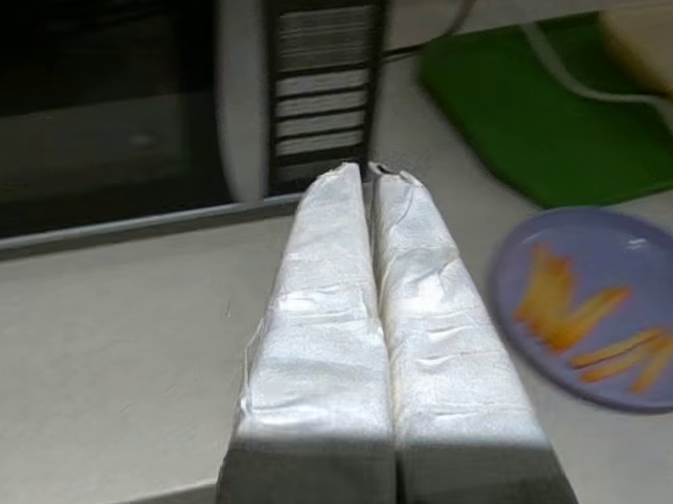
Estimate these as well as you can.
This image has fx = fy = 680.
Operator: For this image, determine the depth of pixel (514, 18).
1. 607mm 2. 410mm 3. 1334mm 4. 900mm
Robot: 4
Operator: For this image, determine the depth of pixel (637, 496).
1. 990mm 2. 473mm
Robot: 2
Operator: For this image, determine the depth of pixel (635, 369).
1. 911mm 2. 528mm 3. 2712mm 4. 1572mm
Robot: 2
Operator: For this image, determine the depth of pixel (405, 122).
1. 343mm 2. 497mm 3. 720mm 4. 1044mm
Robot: 3
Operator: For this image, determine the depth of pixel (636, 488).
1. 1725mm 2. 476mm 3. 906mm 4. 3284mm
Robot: 2
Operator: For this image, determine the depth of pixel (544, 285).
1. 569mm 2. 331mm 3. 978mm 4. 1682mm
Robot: 1
